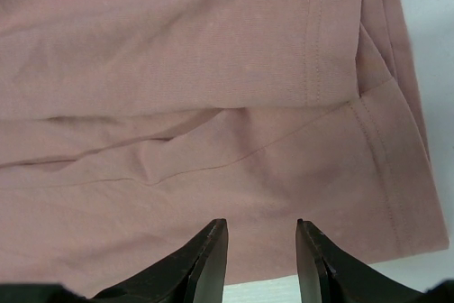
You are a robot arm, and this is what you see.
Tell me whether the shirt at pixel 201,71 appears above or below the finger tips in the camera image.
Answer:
Above.
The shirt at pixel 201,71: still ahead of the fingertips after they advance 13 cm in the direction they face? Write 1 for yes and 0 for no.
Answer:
0
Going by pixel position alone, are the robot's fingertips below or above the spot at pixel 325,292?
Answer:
Above.
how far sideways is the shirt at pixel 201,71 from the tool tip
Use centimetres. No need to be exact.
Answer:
Left by 3 cm.
